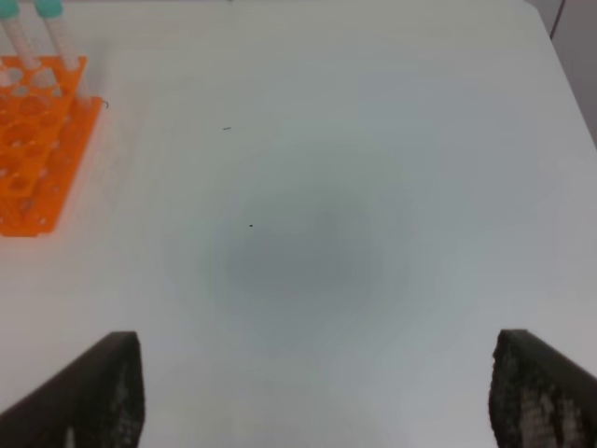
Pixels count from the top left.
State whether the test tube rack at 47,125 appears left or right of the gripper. left
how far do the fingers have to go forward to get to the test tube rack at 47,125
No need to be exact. approx. 37 centimeters
